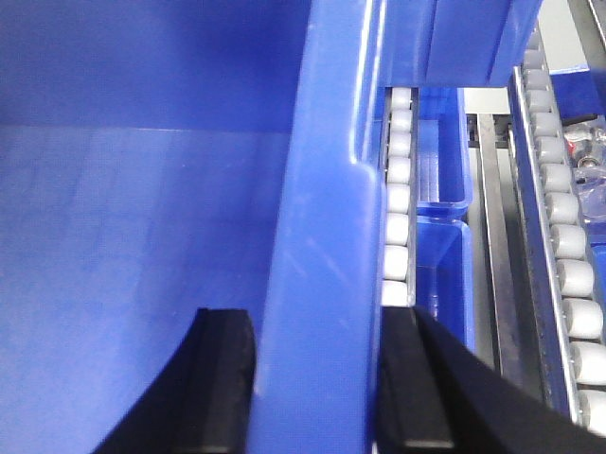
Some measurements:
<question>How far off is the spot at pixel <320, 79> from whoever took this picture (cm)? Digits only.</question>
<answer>11.9</answer>
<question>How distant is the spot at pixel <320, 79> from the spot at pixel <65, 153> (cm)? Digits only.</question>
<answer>26.3</answer>
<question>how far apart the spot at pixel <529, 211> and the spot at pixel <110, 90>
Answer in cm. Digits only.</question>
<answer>36.9</answer>
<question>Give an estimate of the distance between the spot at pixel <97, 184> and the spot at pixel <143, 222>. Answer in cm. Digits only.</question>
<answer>4.5</answer>
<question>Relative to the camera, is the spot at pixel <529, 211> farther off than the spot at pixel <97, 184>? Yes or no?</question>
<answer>yes</answer>
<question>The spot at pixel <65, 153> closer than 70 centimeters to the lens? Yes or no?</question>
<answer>yes</answer>
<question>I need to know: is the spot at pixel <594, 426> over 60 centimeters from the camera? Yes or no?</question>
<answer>no</answer>
